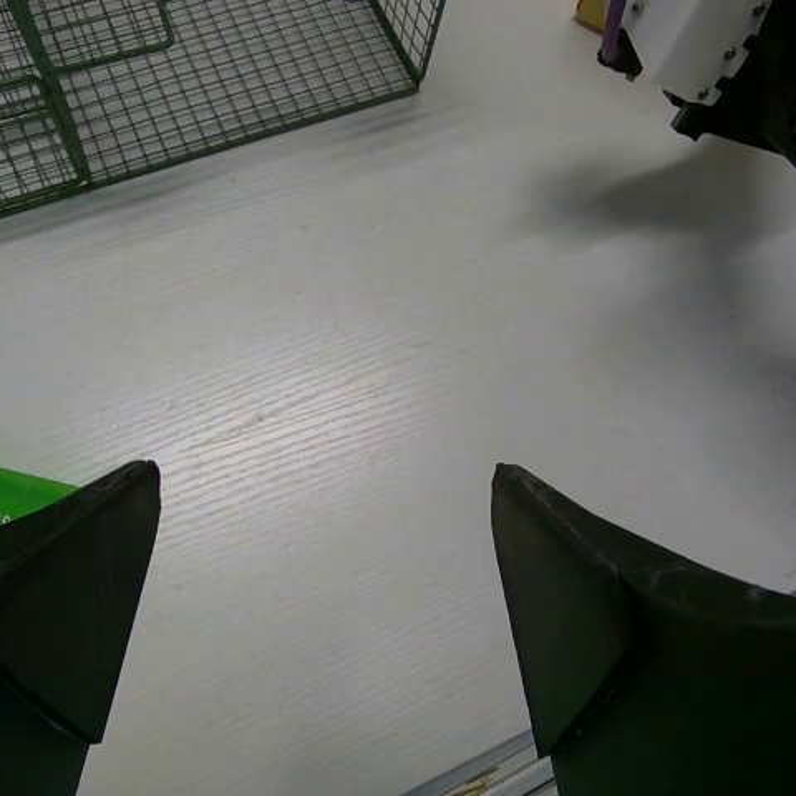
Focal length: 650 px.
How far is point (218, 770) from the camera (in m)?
0.305
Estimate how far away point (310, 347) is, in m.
0.372
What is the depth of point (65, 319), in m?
0.362
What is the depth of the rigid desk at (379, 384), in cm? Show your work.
Physical span ≈ 36.5 cm
Endpoints: (272, 139), (527, 724)
Span in pixels = √((527 − 272)² + (724 − 139)²) = 638 px
Depth = focal length × physical span ÷ span in pixels = 650 × 36.5 ÷ 638 = 37.2 cm
